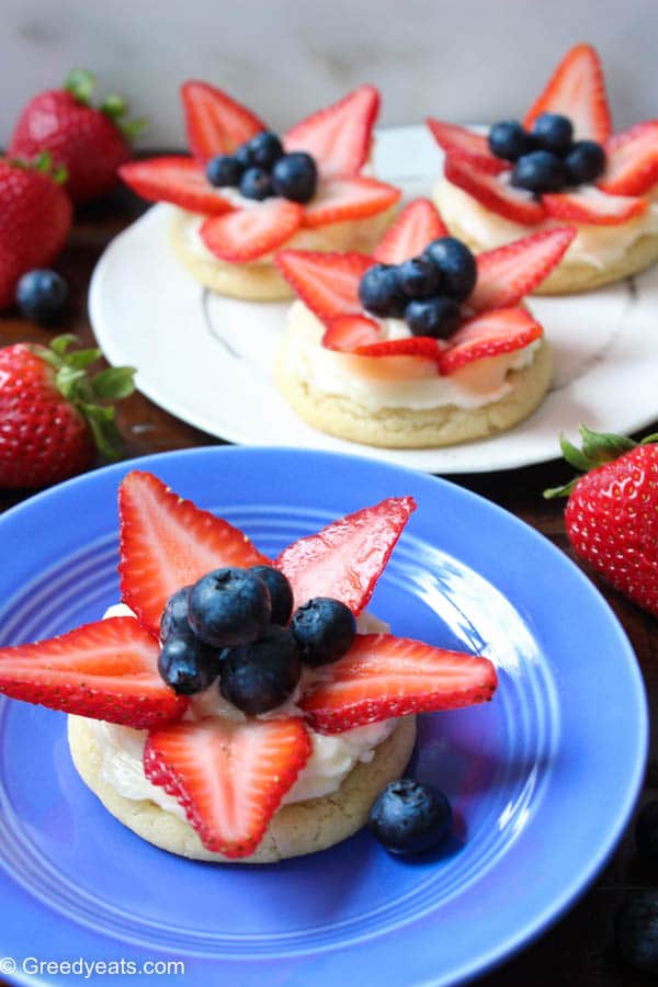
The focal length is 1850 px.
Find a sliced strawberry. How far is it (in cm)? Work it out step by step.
Location: (395, 682)
Opposite edges: (303, 698), (494, 669)
Span in pixels = sqrt((494 - 303)**2 + (698 - 669)**2) = 193 px
Real span ~ 3.6 cm
Distance from the camera = focal length * real span / span in pixels = 1850 * 3.6 / 193 = 34.5 cm
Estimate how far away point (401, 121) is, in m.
0.621
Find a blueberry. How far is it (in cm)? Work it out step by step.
Location: (229, 608)
Opposite edges: (190, 622), (269, 592)
Span in pixels = sqrt((269 - 190)**2 + (622 - 592)**2) = 85 px
Real span ~ 1.5 cm
Distance from the camera = focal length * real span / span in pixels = 1850 * 1.5 / 85 = 32.6 cm
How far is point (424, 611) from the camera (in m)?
0.389
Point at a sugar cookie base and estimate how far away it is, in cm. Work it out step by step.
Location: (282, 828)
Opposite edges: (104, 805), (404, 769)
Span in pixels = sqrt((404 - 104)**2 + (805 - 769)**2) = 302 px
Real span ~ 5.7 cm
Distance from the camera = focal length * real span / span in pixels = 1850 * 5.7 / 302 = 34.9 cm
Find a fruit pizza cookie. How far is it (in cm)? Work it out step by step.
Location: (416, 335)
Opposite edges: (278, 363), (530, 315)
Span in pixels = sqrt((530 - 278)**2 + (363 - 315)**2) = 257 px
Real span ~ 6.4 cm
Distance from the camera = focal length * real span / span in pixels = 1850 * 6.4 / 257 = 46.1 cm
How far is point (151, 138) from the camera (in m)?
0.638
